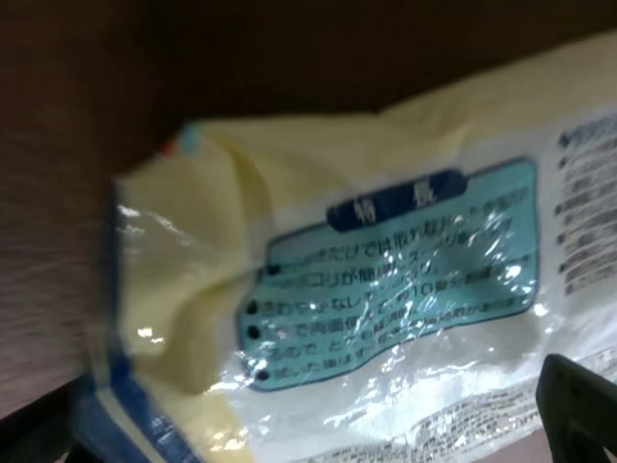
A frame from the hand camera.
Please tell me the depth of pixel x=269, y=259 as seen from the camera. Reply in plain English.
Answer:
The estimated depth of pixel x=269, y=259 from the camera is 7.4 cm.
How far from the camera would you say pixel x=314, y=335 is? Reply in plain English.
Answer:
From where the picture was taken, pixel x=314, y=335 is about 7.9 cm away.
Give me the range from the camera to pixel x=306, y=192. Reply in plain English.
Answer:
Relative to the camera, pixel x=306, y=192 sits at a depth of 7.2 cm.
